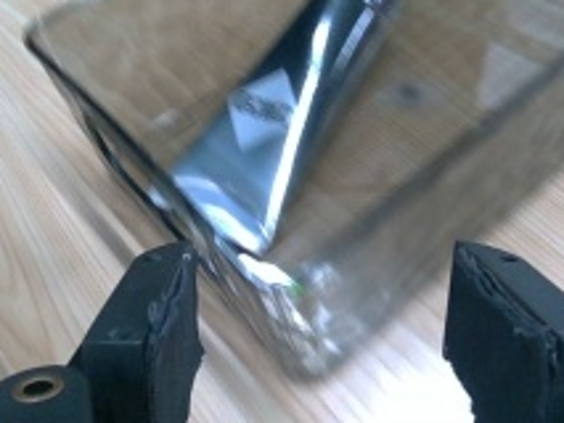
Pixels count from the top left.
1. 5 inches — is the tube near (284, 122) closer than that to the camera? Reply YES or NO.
NO.
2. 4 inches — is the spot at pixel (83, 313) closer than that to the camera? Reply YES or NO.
NO.
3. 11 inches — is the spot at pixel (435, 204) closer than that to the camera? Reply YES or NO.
YES.
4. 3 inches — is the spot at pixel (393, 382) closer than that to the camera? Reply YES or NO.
NO.
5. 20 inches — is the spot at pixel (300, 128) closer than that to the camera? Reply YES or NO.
YES.
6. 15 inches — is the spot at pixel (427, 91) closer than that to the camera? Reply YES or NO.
YES.
